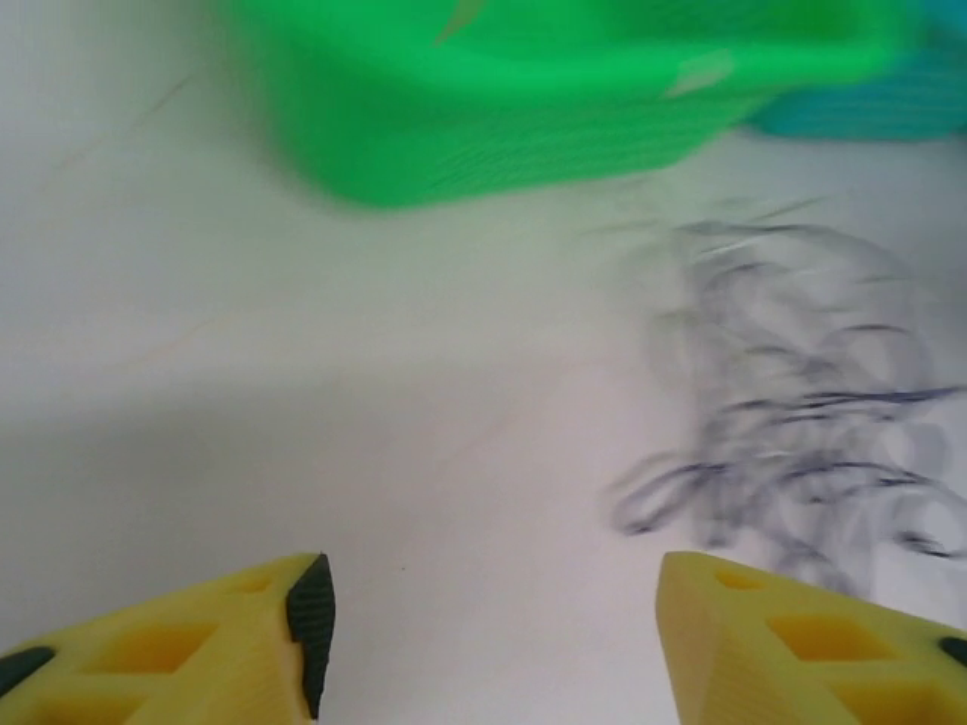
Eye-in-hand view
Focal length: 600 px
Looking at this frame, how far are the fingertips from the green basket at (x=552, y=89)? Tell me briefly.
The green basket lies roughly 10.8 cm from the fingertips.
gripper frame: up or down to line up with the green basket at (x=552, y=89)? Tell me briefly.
Go up.
